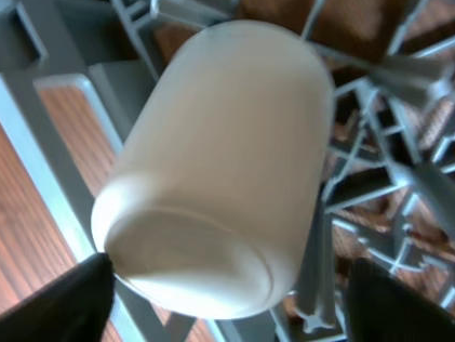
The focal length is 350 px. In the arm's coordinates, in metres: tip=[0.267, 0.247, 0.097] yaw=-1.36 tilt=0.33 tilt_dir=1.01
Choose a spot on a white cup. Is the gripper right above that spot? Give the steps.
White cup: at (203, 210)
Where the gripper would land: (228, 272)
Error right in the image ≈ -0.005 m
Error up in the image ≈ 0.019 m
Image right, in the arm's axes = (cos(yaw), sin(yaw)) = (cos(-1.36), sin(-1.36)) = (0.209, -0.978)
Image up, in the arm's axes = (-sin(yaw), cos(yaw)) = (0.978, 0.209)
Move = error right × image right + error up × image up = -0.005 × (0.209, -0.978) + 0.019 × (0.978, 0.209) = (0.018, 0.009) m
New position = tip + move = (0.267, 0.247) + (0.018, 0.009) = (0.285, 0.256) m
Length of the move = √(0.018² + 0.009²) = 0.02012 m
Lined up (within 0.02 m)? 0.02012 ≥ 0.02, so no
